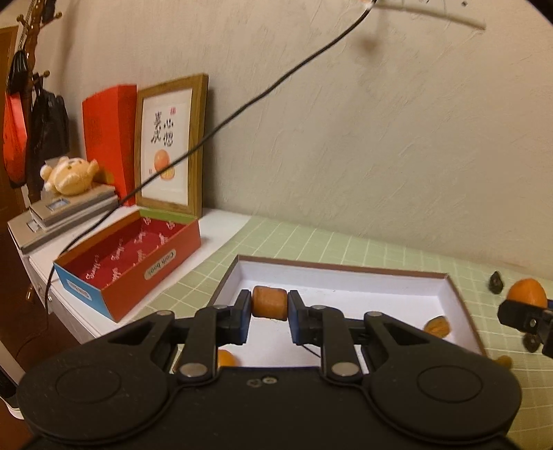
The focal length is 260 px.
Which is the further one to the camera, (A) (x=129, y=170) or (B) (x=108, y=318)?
(A) (x=129, y=170)

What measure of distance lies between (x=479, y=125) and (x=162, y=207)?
2.498 ft

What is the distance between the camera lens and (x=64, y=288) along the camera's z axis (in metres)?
0.350

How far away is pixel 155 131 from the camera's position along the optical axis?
0.592 metres

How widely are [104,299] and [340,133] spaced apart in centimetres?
49.2

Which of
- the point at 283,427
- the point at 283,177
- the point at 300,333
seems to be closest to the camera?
the point at 283,427

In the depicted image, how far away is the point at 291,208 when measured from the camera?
23.04 inches

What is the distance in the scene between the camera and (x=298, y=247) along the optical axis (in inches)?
18.78

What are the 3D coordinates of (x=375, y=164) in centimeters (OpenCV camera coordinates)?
(20.5, -13.8, 46.7)

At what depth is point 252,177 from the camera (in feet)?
1.947

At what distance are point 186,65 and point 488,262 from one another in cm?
86.4

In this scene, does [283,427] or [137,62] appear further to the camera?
[137,62]

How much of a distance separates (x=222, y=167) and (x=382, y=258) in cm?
42.4

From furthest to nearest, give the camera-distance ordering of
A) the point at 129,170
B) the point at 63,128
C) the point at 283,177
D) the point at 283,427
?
the point at 63,128, the point at 129,170, the point at 283,177, the point at 283,427

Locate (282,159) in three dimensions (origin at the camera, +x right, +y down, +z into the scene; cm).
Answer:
(2.4, -16.4, 54.4)

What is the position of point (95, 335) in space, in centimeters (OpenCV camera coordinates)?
(-24.6, 14.2, 27.9)

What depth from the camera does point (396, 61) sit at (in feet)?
1.173

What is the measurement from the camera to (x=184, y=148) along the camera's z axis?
562 mm

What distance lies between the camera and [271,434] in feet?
0.132

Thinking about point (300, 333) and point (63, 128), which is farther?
point (63, 128)

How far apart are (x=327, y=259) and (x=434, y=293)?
0.634ft

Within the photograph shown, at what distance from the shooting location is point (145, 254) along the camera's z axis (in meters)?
0.463

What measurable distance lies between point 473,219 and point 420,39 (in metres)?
0.373
